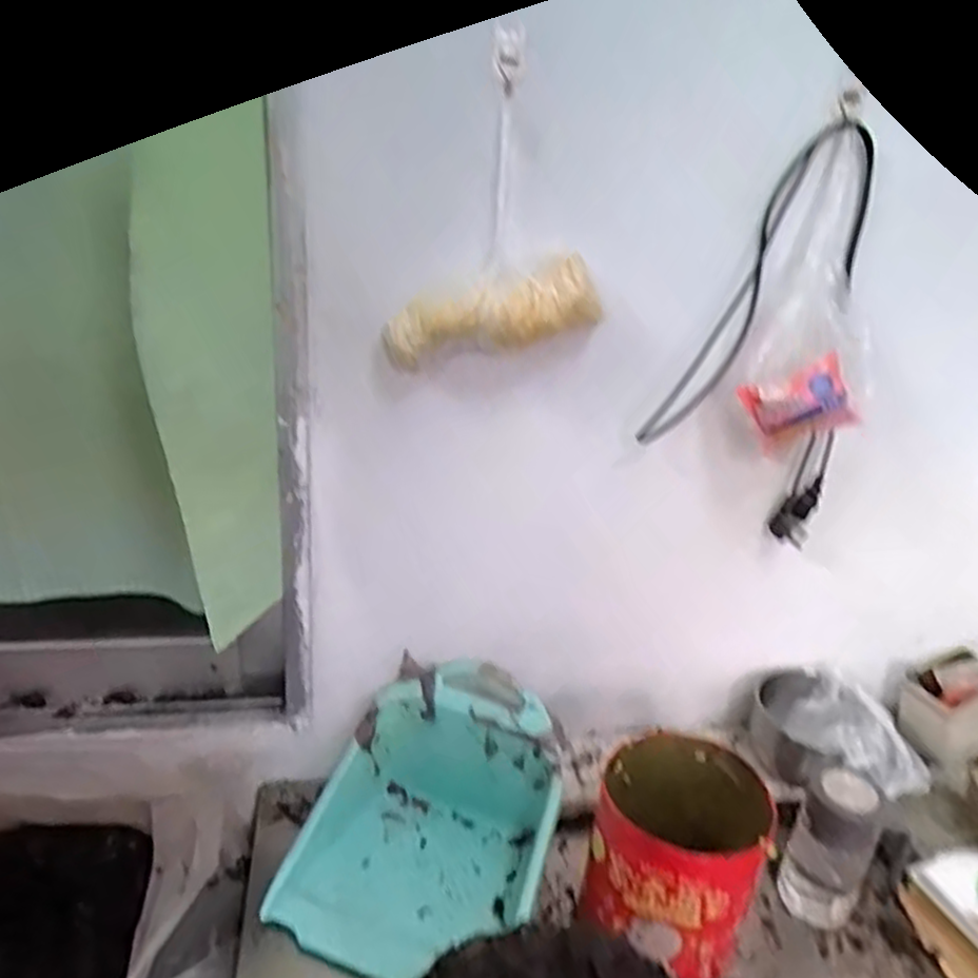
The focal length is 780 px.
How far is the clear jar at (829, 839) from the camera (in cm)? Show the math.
Edge pixels: (855, 773), (803, 922)
Real size ~ 16.6 cm
Size in the image = sqrt((855 - 803)**2 + (922 - 773)**2) = 158 px
Depth = focal length * real size / size in the image = 780 * 16.6 / 158 = 81.9 cm
